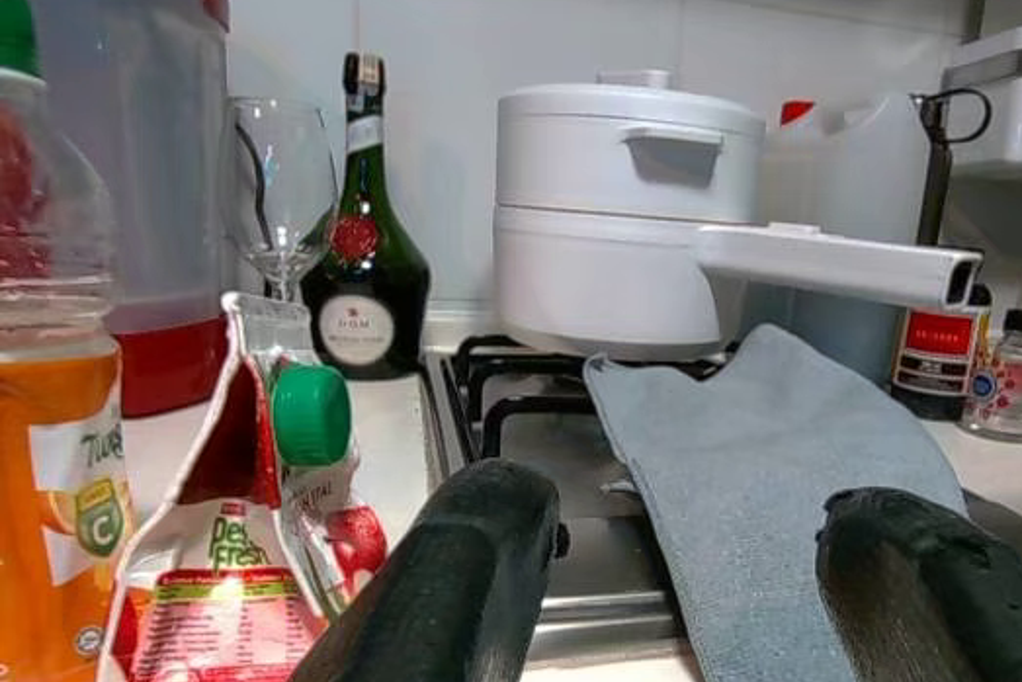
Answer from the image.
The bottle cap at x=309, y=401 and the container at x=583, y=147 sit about 0.334 meters from each other.
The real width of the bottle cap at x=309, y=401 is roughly 0.022 meters.
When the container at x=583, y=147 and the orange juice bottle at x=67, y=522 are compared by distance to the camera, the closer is the orange juice bottle.
